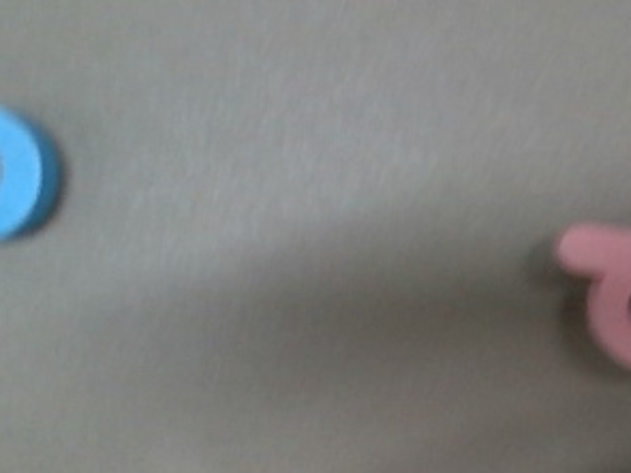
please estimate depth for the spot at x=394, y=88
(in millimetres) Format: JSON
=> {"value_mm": 159}
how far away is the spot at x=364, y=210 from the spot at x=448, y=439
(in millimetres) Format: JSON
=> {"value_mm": 47}
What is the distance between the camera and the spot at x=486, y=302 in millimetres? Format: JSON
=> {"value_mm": 157}
